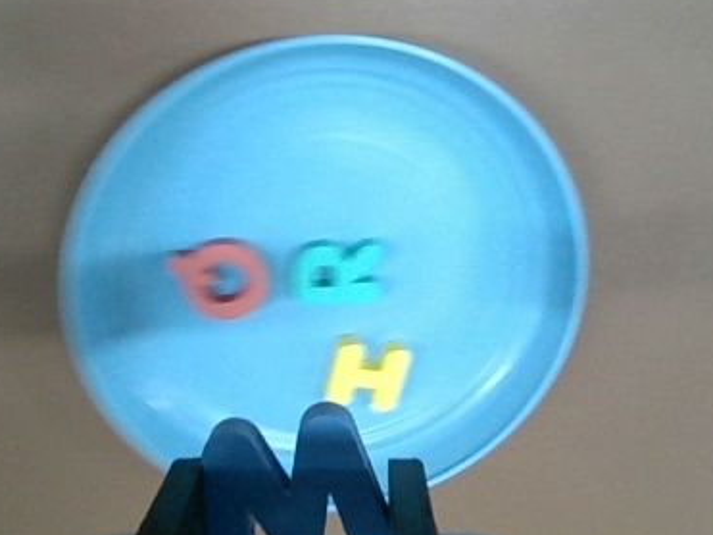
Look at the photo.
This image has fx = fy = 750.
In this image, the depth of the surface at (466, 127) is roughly 10.9 in.
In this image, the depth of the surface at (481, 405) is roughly 12.7 in.
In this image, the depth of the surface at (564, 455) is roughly 14.1 in.
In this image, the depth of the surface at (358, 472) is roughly 5.8 in.
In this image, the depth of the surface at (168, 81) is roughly 10.5 in.
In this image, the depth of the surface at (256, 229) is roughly 11.3 in.
